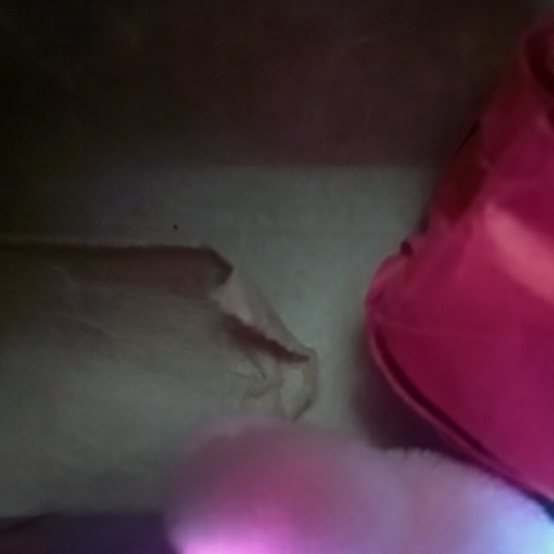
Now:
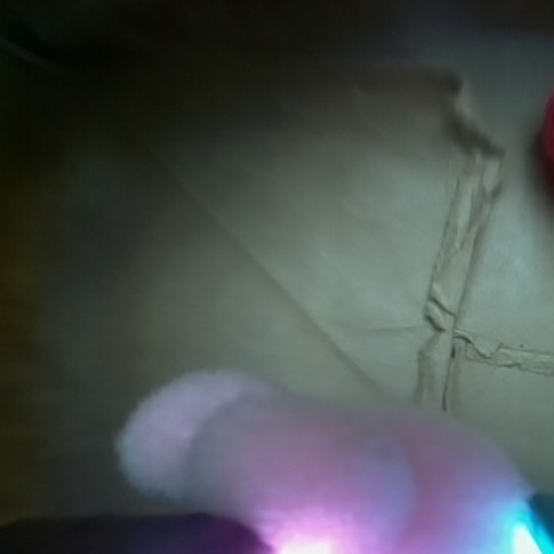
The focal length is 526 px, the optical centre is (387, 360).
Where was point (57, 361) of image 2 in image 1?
out of view
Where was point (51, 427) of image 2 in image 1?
out of view
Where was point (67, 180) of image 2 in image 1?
out of view
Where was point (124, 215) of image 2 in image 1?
out of view
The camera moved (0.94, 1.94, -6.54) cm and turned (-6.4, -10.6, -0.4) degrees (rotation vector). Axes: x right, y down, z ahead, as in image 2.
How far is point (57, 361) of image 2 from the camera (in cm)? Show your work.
In image 1: out of view, so can't triangulate
Estimated depth ≈ 13.6 cm
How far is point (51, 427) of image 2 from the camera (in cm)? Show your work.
In image 1: out of view, so can't triangulate
Estimated depth ≈ 13.4 cm
